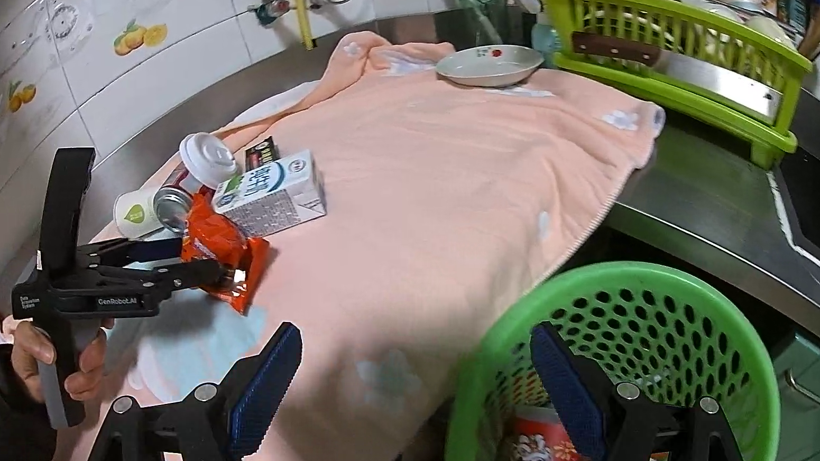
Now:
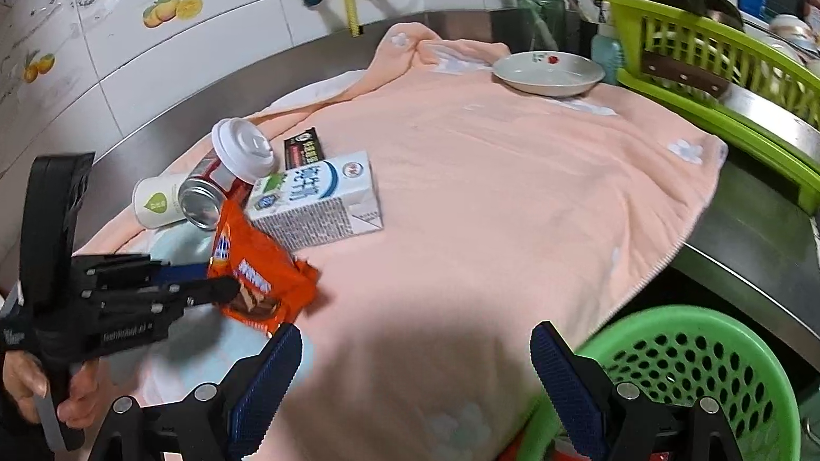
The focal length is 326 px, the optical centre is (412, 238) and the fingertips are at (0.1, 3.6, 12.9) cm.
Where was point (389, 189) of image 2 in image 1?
[333, 182]
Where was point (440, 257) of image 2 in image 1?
[373, 233]
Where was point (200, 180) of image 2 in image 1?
[171, 188]
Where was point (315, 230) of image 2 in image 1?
[268, 220]
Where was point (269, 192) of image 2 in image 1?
[229, 192]
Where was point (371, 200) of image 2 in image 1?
[313, 189]
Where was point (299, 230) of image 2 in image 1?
[254, 221]
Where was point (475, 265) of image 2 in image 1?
[405, 238]
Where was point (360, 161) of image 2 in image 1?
[304, 158]
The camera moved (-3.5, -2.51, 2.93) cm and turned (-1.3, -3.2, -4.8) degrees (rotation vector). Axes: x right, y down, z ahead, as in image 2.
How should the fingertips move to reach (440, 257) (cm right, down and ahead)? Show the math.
In image 1: (373, 233)
Lens distortion: small
Without the rotation = (373, 233) rotated by (1.3, 3.2, 4.8) degrees = (392, 223)
Shift in x = 392 - 440 = -48 px
Pixels from centre = 392 - 412 = -20 px
Depth = (focal length * move right - pixels from centre * move ahead) / shift = (326 * (-3.5) - (-20) * 2.93) / (-48) = (-1141 - (-58.6)) / (-48) = -1082.4 / (-48) = 22.6 cm
Right of the camera = (x - centre x) * depth / focal length = (440 - 412) * 22.6 / 326 = 1.9 cm
Down from the camera = (y - centre y) * depth / focal length = (257 - 238) * 22.6 / 326 = 1.3 cm
From the fingertips = (right, down, depth) - fingertips = (1.9, 1.3, 22.6) - (0.1, 3.6, 12.9) = (1.8, -2.3, 9.7) cm
Between the fingers? no
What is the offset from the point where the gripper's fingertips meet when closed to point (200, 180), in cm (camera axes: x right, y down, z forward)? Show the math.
In image 1: (171, 188)
Lens distortion: too large to triangulate
Depth by eye ~ 25.8 cm
Right of the camera ~ -20.1 cm
Down from the camera ~ -5.5 cm
From the fingertips = (right, down, depth) - fingertips = (-20.1, -5.5, 25.8) - (0.1, 3.6, 12.9) = (-20.2, -9.1, 12.9) cm
Between the fingers? no
